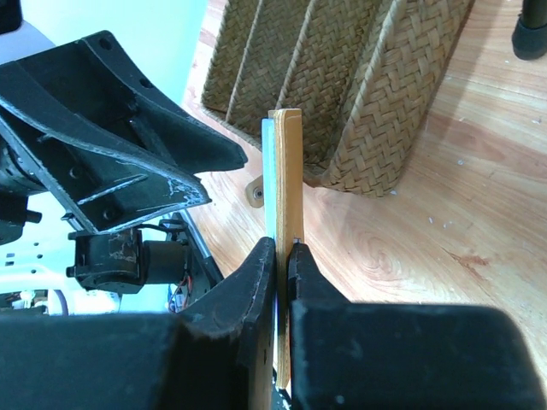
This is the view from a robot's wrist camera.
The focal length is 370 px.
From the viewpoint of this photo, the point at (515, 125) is 19 cm away.
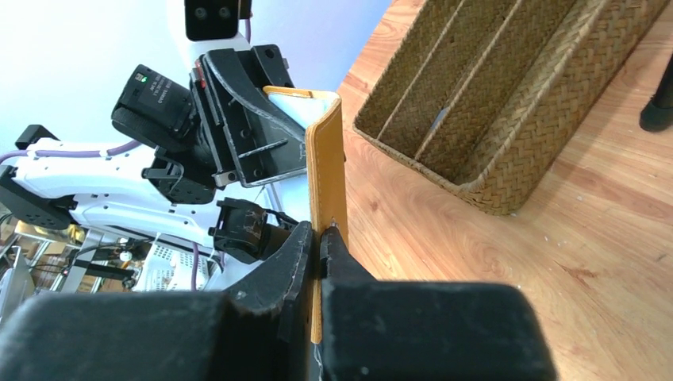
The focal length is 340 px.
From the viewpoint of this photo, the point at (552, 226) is 27 cm away.
